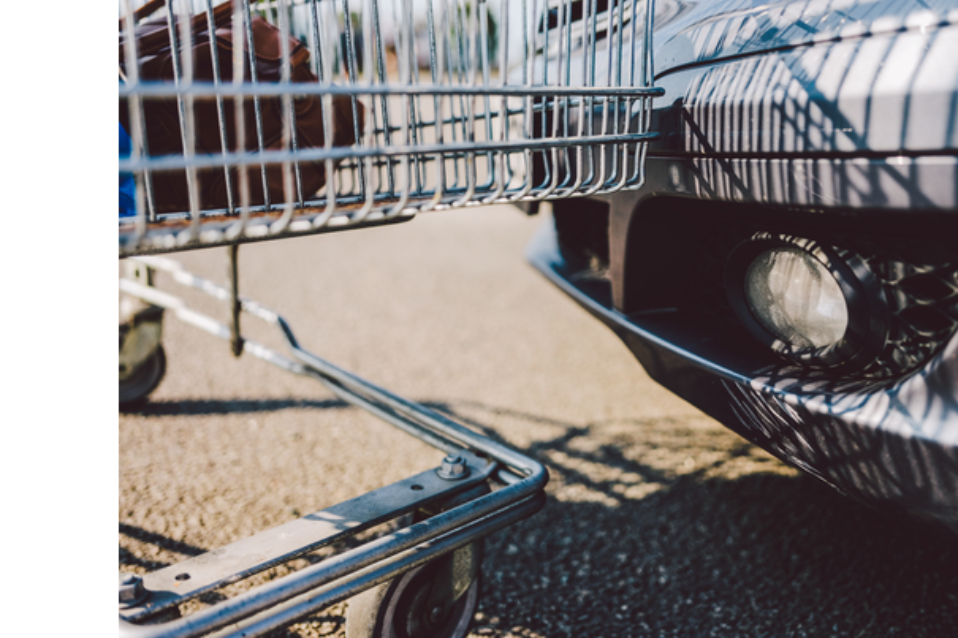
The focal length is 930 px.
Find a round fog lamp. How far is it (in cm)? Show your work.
Position in the image: (795, 298)
Edge pixels: (754, 258), (838, 341)
Size in pixels = sqrt((838 - 754)^2 + (341 - 258)^2) = 118 px
Real size ≈ 8.7 cm
Distance from the camera = focal length * real size / size in pixels = 930 * 8.7 / 118 = 68.6 cm
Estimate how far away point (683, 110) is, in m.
0.680
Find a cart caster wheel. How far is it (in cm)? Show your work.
Position in the image: (140, 352)
Edge pixels: (135, 407), (141, 303)
Size in pixels = sqrt((141 - 135)^2 + (407 - 303)^2) = 104 px
Real size ≈ 12.2 cm
Distance from the camera = focal length * real size / size in pixels = 930 * 12.2 / 104 = 109.1 cm
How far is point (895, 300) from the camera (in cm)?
63.7
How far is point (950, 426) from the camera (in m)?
0.570
